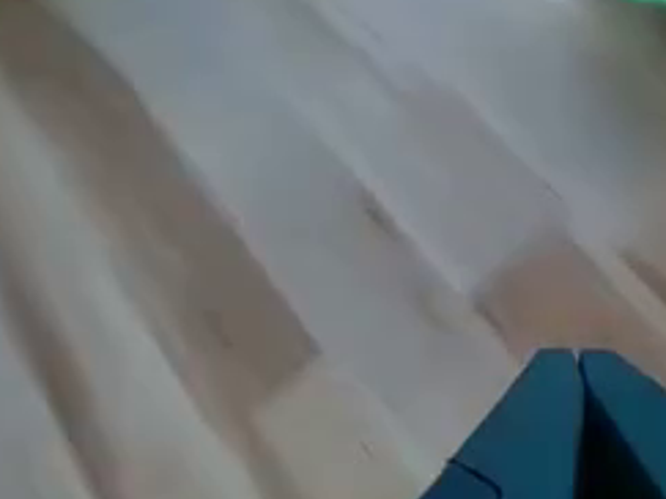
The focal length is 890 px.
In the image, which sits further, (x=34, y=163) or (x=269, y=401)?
(x=34, y=163)

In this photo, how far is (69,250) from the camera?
0.35 m

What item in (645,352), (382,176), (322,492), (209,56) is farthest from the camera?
(209,56)

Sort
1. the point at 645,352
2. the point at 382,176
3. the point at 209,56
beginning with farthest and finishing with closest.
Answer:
the point at 209,56 → the point at 382,176 → the point at 645,352

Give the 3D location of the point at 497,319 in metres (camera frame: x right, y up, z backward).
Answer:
(0.050, -0.021, -0.266)

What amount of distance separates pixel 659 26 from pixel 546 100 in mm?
44

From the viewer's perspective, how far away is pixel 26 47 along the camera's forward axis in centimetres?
40.5

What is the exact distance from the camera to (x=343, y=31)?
33.3 centimetres

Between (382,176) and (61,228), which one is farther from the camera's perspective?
(61,228)

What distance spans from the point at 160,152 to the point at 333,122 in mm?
71

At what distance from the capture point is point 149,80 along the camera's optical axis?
0.37 meters

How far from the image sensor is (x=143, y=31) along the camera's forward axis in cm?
37.8

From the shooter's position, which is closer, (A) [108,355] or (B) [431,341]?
(B) [431,341]

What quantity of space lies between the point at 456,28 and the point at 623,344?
0.13 metres

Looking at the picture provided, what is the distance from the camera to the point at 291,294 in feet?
0.99

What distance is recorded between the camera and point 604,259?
257mm

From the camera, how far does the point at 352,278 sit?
0.29 metres

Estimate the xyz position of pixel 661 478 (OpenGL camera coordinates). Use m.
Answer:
(0.026, -0.019, -0.068)

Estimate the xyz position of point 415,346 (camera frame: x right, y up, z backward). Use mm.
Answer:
(26, -30, -274)

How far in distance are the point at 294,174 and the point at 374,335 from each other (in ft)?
0.23

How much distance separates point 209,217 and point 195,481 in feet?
0.30

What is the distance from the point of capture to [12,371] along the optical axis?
341 mm

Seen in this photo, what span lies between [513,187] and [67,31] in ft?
0.71
